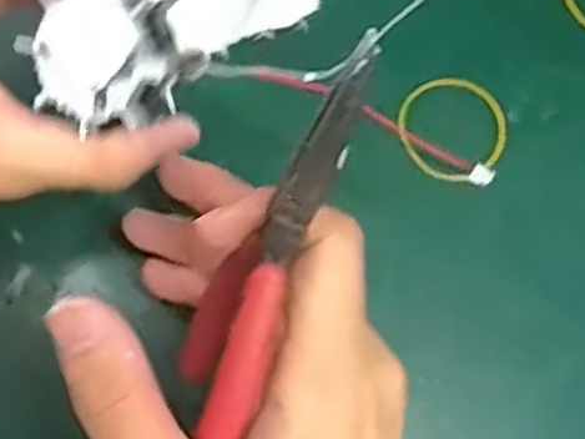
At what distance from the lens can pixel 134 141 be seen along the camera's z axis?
0.246 meters

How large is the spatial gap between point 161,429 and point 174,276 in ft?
0.274

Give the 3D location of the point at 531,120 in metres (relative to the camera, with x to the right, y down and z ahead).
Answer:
(0.090, -0.038, 0.346)

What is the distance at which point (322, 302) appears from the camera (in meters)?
0.225

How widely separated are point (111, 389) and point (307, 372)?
0.048 m

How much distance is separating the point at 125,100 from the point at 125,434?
0.082m

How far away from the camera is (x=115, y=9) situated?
221mm

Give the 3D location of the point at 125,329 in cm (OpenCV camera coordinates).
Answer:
(-3.9, 2.6, 20.8)

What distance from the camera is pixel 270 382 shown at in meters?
0.221

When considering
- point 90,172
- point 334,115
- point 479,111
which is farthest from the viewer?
point 479,111

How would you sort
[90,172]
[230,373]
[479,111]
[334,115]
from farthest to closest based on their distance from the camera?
[479,111] → [90,172] → [230,373] → [334,115]

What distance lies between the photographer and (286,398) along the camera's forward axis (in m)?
0.219

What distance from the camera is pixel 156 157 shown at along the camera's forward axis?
25.3 centimetres

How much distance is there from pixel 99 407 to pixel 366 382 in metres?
0.065

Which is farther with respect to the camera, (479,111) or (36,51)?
(479,111)

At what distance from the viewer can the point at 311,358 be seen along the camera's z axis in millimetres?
221

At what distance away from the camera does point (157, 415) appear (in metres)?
0.206

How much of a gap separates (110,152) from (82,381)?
2.72 inches

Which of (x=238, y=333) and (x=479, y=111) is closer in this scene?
(x=238, y=333)

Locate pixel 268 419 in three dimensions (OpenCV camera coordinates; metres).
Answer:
(-0.006, 0.048, 0.218)

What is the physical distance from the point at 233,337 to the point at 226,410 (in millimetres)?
18

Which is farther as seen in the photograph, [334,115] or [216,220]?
[216,220]

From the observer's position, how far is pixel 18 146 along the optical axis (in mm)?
237
